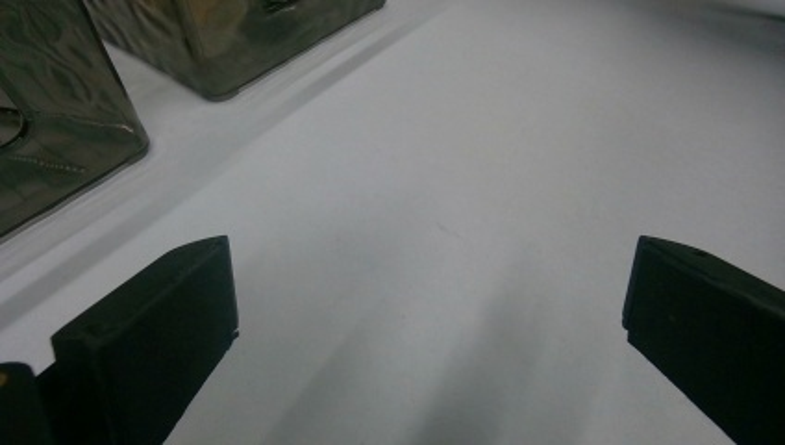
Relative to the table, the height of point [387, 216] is 0.0 centimeters.
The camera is 12.7 centimeters above the table.
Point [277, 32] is 2.0 centimeters above the table.
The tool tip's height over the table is 3.5 centimeters.
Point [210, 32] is 3.5 centimeters above the table.
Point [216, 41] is 3.0 centimeters above the table.
